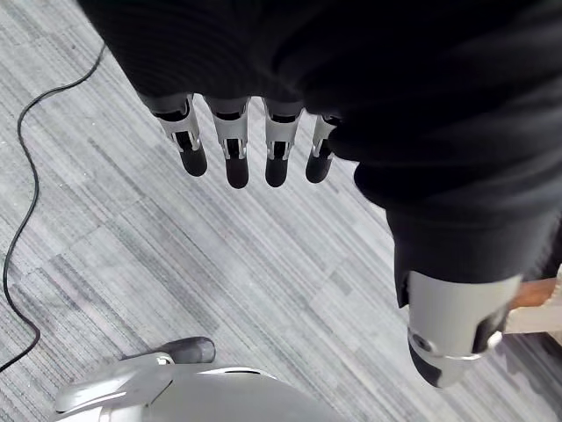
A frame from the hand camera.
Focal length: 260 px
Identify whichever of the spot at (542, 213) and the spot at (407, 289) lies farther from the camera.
the spot at (407, 289)
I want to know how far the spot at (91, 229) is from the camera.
approx. 531 millimetres
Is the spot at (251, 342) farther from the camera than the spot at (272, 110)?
yes
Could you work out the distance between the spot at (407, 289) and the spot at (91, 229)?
approx. 623 millimetres
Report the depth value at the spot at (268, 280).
approx. 620 millimetres
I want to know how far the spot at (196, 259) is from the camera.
approx. 579 millimetres
